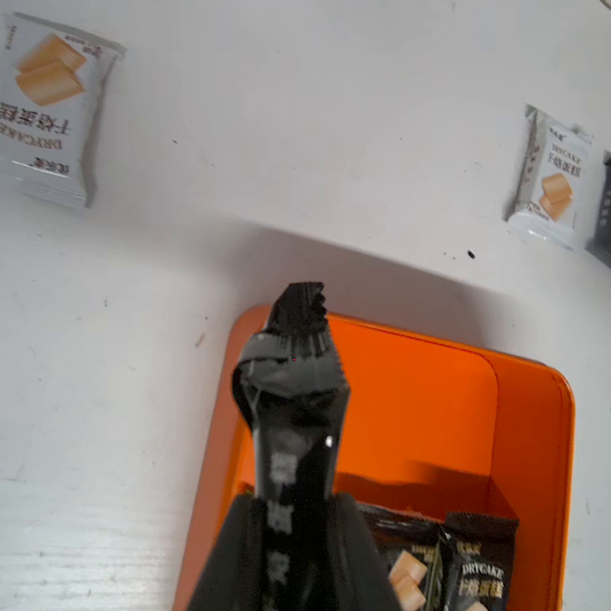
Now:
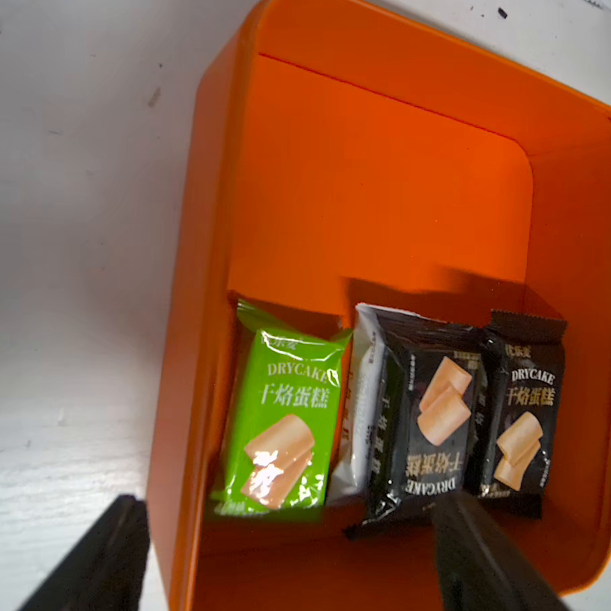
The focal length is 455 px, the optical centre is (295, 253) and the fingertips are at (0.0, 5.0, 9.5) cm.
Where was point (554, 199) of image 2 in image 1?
[512, 411]
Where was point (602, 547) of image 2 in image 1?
out of view
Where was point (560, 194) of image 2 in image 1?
[516, 407]
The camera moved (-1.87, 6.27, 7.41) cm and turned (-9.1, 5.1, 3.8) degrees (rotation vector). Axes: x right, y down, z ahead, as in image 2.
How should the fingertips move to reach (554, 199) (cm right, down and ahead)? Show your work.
Same point in image 1: (512, 411)
Lens distortion: small, but non-square pixels can throw off triangulation
Estimated depth: about 23.3 cm
Right of the camera: about 13.3 cm
Down from the camera: about -2.6 cm
From the fingertips = (right, down, depth) - fingertips = (13.3, -2.6, 23.3) - (0.0, 5.0, 9.5) = (13.3, -7.6, 13.8) cm
Would closing now pinch that exact spot? no
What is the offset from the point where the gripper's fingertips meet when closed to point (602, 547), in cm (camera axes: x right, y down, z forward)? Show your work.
Same point in image 1: out of view, so can't triangulate
Estimated depth: about 19.3 cm
Right of the camera: about 13.1 cm
Down from the camera: about 11.7 cm
From the fingertips = (right, down, depth) - fingertips = (13.1, 11.7, 19.3) - (0.0, 5.0, 9.5) = (13.1, 6.7, 9.8) cm
Would closing now pinch that exact spot? no
